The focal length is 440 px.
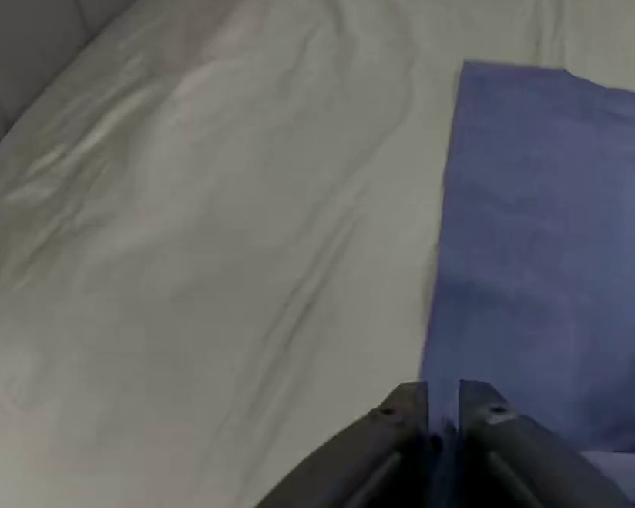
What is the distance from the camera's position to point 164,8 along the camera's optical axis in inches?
20.48

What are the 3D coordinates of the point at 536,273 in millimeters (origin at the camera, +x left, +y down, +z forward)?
(-135, 14, 250)

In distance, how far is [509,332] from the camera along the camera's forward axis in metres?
0.235

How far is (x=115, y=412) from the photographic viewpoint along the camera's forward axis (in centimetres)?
25.5

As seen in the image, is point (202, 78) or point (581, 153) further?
point (202, 78)

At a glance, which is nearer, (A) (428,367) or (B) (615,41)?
(A) (428,367)

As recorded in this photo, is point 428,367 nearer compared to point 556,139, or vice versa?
point 428,367

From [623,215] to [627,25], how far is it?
1.026ft

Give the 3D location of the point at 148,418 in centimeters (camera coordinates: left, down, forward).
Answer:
(10.7, 9.9, 25.0)

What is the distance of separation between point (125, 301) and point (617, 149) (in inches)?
15.42

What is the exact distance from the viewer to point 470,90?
34.3 cm

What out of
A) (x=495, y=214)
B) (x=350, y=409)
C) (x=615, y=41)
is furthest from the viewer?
(x=615, y=41)

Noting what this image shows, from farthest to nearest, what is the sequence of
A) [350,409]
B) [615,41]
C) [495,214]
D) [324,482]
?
1. [615,41]
2. [495,214]
3. [350,409]
4. [324,482]

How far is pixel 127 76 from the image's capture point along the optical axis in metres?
0.438

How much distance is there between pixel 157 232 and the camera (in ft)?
1.044

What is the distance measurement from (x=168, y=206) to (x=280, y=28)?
242mm

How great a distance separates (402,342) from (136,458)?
0.576 feet

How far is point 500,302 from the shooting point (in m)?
0.245

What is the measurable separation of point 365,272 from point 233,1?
16.40 inches

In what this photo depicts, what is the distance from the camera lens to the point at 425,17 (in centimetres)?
41.4

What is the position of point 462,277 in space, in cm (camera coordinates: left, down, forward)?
(-8.8, 1.5, 25.8)

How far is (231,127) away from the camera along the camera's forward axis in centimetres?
36.3

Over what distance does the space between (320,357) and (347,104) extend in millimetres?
212
